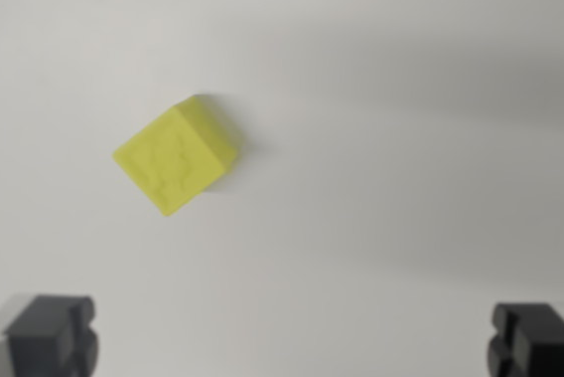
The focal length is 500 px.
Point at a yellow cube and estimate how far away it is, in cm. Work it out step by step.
Position in the image: (183, 150)
Endpoints: (138, 185), (219, 124)
Span in the image = √((219 − 138)² + (185 − 124)²) = 101 px
Physical span ≈ 7.1 cm
Depth = focal length × physical span / span in the image = 500 × 7.1 / 101 = 35.1 cm
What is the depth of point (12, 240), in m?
0.40
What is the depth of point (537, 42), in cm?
34.9
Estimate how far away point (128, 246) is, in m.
0.40
